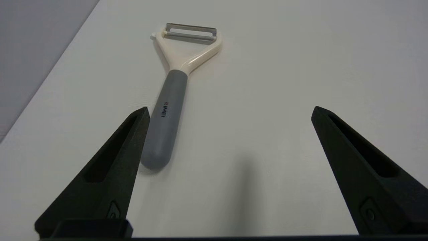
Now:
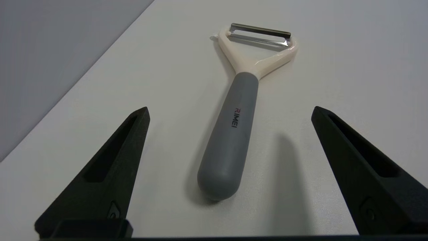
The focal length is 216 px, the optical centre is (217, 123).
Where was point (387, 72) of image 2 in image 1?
[294, 56]
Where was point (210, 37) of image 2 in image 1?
[150, 37]
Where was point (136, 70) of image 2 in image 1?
[87, 74]
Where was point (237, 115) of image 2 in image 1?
[165, 107]
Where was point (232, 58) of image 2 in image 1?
[167, 56]
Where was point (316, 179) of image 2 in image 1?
[231, 148]
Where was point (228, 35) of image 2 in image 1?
[164, 34]
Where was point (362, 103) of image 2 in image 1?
[272, 84]
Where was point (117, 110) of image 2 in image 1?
[75, 111]
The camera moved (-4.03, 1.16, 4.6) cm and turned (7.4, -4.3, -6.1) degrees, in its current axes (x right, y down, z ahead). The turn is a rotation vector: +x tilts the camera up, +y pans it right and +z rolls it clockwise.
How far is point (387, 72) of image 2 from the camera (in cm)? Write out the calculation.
Match in image 1: (294, 56)
Lens distortion: small
With the camera's turn undone = (294, 56) rotated by (-7.4, 4.3, 6.1) degrees = (316, 93)
Disparity in x = 316 - 387 = -71 px
Pixels from centre = 316 - 217 = 99 px
Depth = (focal length * move right - pixels from centre * move ahead) / disparity = (216 * (-4.03) - 99 * 4.6) / (-71) = (-870.48 - 455.4) / (-71) = -1325.88 / (-71) = 18.7 cm
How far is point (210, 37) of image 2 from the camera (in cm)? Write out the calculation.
Match in image 1: (150, 37)
Lens distortion: small
With the camera's turn undone = (150, 37) rotated by (-7.4, 4.3, 6.1) degrees = (177, 64)
Disparity in x = 177 - 210 = -33 px
Pixels from centre = 177 - 217 = -40 px
Depth = (focal length * move right - pixels from centre * move ahead) / disparity = (216 * (-4.03) - (-40) * 4.6) / (-33) = (-870.48 - (-184)) / (-33) = -686.48 / (-33) = 20.8 cm
